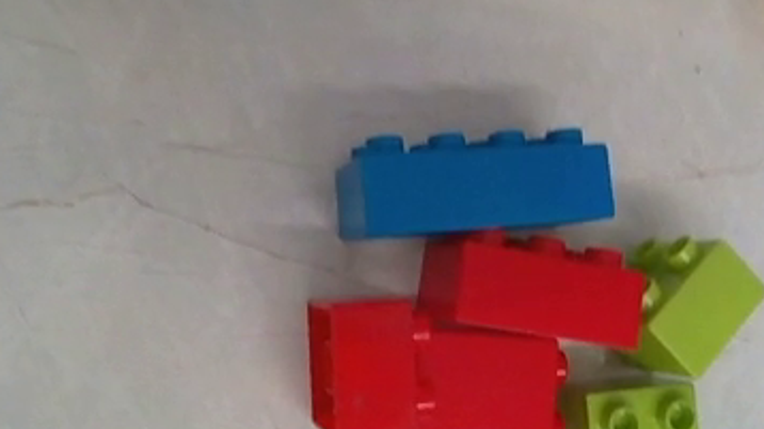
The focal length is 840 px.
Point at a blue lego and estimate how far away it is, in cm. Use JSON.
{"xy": [476, 182], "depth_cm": 20.0}
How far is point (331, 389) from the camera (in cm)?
19.3
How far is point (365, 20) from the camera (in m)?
0.232
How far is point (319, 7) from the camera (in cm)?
22.9
